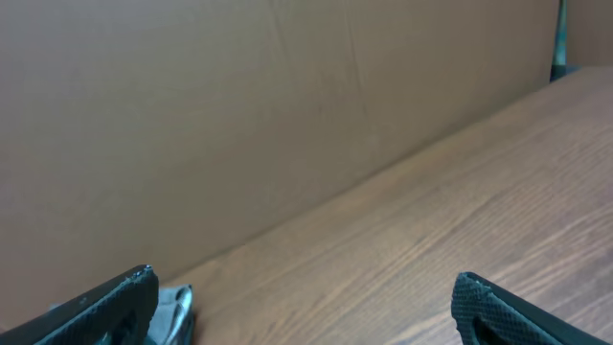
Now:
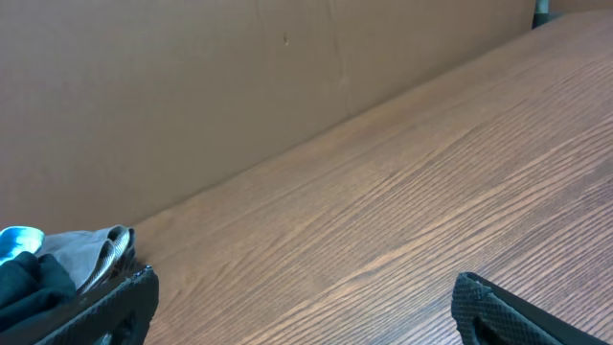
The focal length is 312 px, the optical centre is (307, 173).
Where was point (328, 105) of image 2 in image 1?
[357, 163]
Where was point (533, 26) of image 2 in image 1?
[551, 79]
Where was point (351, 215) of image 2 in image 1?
[384, 280]
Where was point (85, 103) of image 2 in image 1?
[152, 172]
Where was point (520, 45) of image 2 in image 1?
[539, 101]
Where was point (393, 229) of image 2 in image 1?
[422, 299]
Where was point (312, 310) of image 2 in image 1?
out of view
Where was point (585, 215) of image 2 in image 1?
[597, 301]
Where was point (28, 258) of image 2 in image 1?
hidden
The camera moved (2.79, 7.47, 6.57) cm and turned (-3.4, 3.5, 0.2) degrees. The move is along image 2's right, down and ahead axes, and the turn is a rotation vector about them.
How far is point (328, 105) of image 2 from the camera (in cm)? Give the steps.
Match in image 1: (357, 163)
Lens distortion: small
With the camera's turn undone = (357, 163) rotated by (3.4, -3.5, -0.2) degrees = (338, 144)
Disparity in y = 144 - 105 = 39 px
Pixels from centre = 144 - 173 = -29 px
Depth = (focal length * move down - pixels from centre * move ahead) / disparity = (312 * 7.47 - (-29) * 6.57) / 39 = (2330.64 - (-190.53)) / 39 = 2521.17 / 39 = 64.6 cm
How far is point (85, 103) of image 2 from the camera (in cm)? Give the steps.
Match in image 1: (152, 172)
Lens distortion: small
With the camera's turn undone = (152, 172) rotated by (3.4, -3.5, -0.2) degrees = (127, 154)
Disparity in y = 154 - 103 = 51 px
Pixels from centre = 154 - 173 = -19 px
Depth = (focal length * move down - pixels from centre * move ahead) / disparity = (312 * 7.47 - (-19) * 6.57) / 51 = (2330.64 - (-124.83)) / 51 = 2455.47 / 51 = 48.1 cm
